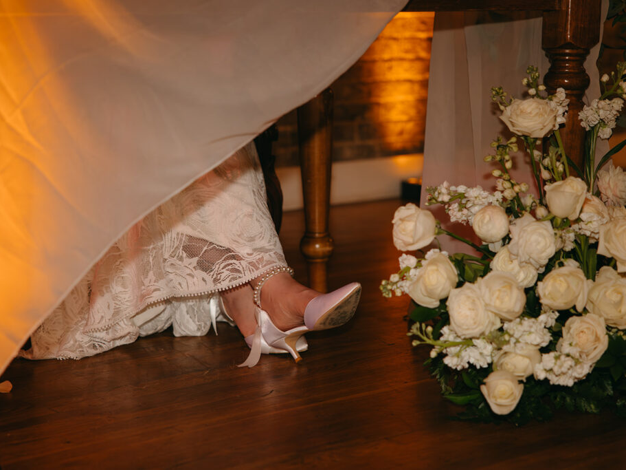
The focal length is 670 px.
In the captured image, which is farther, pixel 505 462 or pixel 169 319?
pixel 169 319

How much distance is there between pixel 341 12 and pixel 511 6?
32 centimetres

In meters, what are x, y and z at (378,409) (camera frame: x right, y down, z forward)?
(0.09, 0.24, 0.92)

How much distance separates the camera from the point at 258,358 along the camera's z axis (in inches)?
43.3

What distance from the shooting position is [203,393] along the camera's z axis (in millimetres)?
993

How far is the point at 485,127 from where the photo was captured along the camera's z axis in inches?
50.8

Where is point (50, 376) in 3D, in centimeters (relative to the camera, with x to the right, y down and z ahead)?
(-42, 23, 108)

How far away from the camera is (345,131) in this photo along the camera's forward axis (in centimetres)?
282

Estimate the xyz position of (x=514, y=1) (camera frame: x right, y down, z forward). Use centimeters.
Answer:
(32, -37, 106)

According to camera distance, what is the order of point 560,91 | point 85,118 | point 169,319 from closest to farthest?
point 85,118 → point 560,91 → point 169,319

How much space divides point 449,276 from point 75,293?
0.67 meters

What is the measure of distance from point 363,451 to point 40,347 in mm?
634

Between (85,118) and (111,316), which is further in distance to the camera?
(111,316)

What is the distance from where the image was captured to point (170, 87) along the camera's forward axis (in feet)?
2.68

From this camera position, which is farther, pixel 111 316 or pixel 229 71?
pixel 111 316

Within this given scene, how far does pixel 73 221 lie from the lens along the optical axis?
75 centimetres

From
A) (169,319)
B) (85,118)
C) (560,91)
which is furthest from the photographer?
(169,319)

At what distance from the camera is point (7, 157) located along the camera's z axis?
29.6 inches

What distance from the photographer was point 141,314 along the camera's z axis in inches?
47.9

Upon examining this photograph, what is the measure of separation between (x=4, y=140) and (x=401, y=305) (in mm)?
842

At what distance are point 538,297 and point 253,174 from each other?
1.64 feet

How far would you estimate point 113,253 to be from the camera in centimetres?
113

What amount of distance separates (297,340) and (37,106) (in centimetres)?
56
